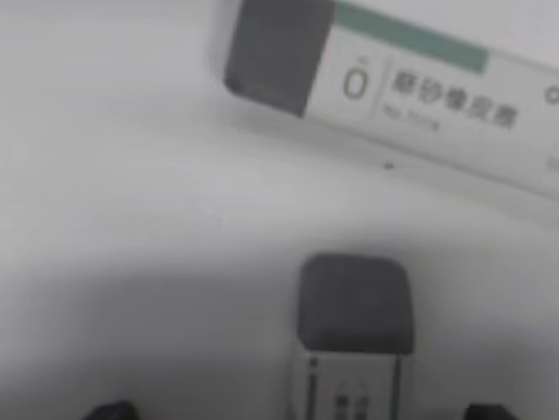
Operator: From the camera's point of view, is the spot at (175, 318) more than 7 centimetres away? Reply YES or NO.
Robot: YES.
Operator: Tell me the distance from the camera to the spot at (282, 232). Round it. Don't use digits.
Robot: Twelve centimetres.
Operator: Tell me if the spot at (491, 388) is beyond 22 centimetres from the camera. Reply YES or NO.
Robot: NO.
Operator: Using depth, how far is the spot at (314, 141) from the spot at (462, 156)? Round it. Don't use digits.
Robot: Two centimetres.
Operator: Give the depth of the spot at (196, 134) relative to the camera. Round it. Don't use digits.
Robot: Eleven centimetres.
